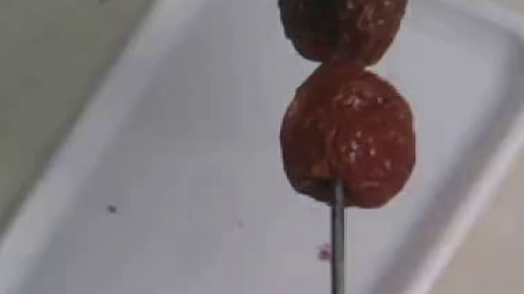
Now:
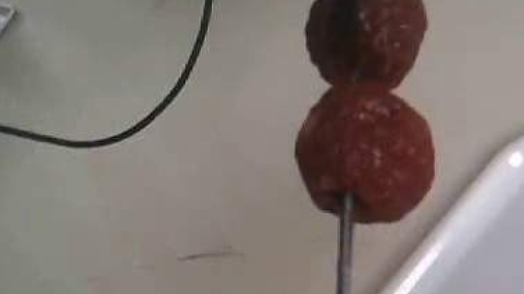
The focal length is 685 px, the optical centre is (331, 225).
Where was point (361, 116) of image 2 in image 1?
moved
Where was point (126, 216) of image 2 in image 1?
out of view
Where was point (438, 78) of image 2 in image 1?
out of view
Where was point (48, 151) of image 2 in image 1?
out of view
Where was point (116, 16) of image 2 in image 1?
out of view
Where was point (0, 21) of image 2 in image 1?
out of view
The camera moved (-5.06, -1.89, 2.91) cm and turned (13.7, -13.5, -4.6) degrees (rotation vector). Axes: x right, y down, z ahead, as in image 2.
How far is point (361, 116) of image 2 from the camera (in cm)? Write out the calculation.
Same point in image 1: it moved, so can't triangulate
Depth by eye ≈ 11.3 cm
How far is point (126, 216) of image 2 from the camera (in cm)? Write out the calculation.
Same point in image 1: out of view, so can't triangulate
Depth by eye ≈ 53.7 cm
